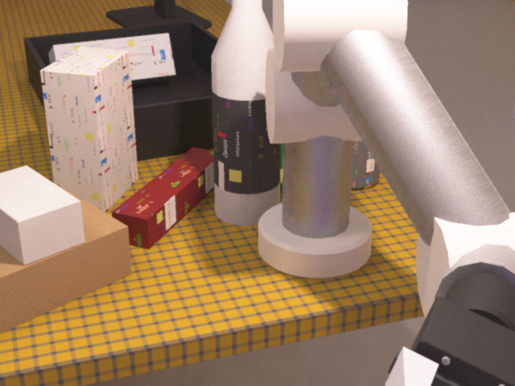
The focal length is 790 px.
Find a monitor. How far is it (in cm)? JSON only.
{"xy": [155, 15], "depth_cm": 172.7}
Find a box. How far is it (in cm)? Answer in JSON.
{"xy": [37, 216], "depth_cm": 70.5}
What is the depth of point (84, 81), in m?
0.86
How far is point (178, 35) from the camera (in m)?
1.42
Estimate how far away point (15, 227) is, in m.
0.70
